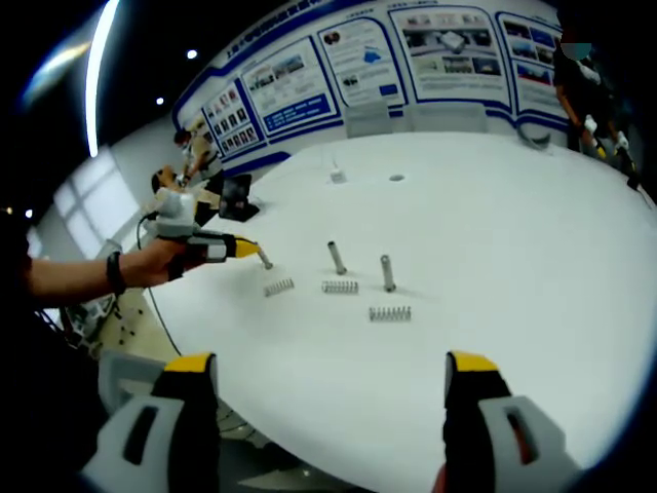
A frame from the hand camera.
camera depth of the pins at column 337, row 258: 314 millimetres
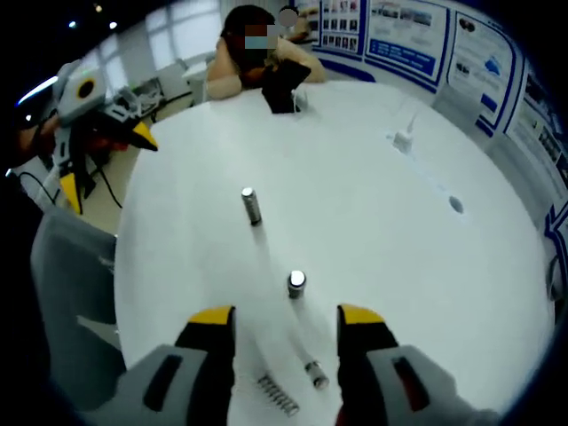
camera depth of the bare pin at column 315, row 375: 108 millimetres
